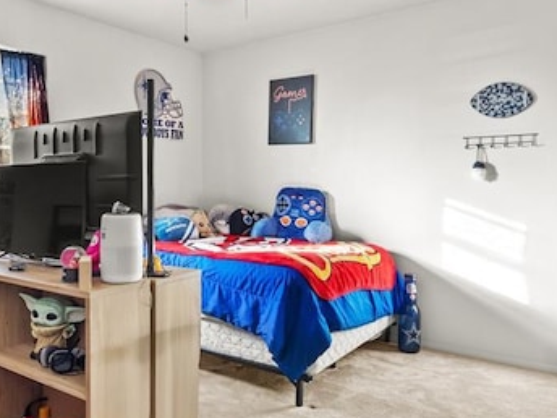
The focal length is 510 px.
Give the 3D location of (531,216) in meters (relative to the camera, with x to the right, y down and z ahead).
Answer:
(1.63, 0.05, 3.50)

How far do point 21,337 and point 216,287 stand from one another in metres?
1.08

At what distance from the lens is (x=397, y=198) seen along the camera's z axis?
402 cm

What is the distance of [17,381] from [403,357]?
2.51 m

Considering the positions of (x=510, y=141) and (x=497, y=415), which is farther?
(x=510, y=141)

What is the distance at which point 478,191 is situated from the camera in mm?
3684

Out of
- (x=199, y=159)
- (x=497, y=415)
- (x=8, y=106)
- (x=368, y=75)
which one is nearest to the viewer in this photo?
(x=497, y=415)

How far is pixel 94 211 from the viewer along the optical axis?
82.6 inches

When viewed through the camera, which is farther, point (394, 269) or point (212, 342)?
point (394, 269)

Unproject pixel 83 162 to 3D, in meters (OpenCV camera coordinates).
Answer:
(-0.84, -0.20, 2.11)

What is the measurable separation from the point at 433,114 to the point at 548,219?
105 cm

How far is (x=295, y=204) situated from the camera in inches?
170

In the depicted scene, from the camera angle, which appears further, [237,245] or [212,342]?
[237,245]

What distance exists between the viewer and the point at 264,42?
15.2 ft

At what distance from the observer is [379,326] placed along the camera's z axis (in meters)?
3.62

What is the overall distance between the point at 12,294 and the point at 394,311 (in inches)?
102

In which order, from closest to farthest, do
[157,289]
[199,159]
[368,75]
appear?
[157,289]
[368,75]
[199,159]

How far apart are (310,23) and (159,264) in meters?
2.93

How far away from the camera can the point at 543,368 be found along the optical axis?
137 inches

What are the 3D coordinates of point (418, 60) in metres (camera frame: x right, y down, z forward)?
(1.03, -1.10, 3.90)

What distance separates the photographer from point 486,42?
11.9ft

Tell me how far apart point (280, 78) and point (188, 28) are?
0.91 meters

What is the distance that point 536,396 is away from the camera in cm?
302
